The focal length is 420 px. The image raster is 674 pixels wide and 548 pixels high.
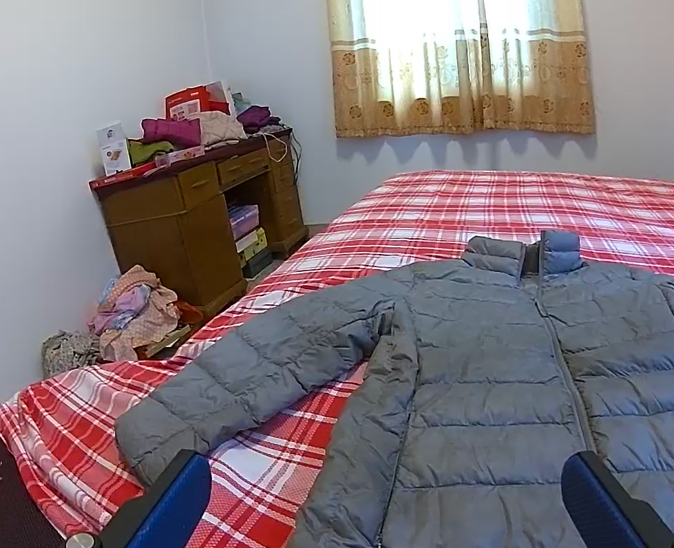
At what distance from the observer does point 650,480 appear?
0.773ft

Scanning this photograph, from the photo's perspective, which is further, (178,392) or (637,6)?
(637,6)

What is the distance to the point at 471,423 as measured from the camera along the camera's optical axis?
0.345 metres

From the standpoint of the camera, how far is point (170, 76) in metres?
2.205

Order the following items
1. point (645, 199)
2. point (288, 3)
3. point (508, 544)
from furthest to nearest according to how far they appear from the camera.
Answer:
1. point (288, 3)
2. point (645, 199)
3. point (508, 544)

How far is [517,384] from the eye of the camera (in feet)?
1.223

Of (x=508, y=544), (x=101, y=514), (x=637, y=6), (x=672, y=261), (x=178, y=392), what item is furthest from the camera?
(x=637, y=6)

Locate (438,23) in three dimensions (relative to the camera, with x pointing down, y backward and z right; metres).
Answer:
(-1.379, -1.969, 0.502)

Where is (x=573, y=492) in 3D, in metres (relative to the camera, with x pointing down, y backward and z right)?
(0.055, -0.086, 0.060)

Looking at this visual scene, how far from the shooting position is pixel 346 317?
51.4 cm

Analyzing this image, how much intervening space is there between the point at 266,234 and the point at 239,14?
1.485m

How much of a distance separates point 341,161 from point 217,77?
3.460ft

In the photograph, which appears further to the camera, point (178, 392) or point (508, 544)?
point (178, 392)

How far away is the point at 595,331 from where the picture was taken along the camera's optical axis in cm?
42.3

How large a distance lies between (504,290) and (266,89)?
2.361m

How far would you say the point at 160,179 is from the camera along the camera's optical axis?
1.660 metres

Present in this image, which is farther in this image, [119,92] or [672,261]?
[119,92]

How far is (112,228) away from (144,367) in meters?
1.609

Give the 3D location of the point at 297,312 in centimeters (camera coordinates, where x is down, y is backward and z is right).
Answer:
(5.0, -55.1, -5.1)

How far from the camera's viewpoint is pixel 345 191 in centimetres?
259.1

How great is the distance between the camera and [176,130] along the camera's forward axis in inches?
73.29

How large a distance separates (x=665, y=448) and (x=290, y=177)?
244.4cm

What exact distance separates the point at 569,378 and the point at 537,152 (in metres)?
2.087
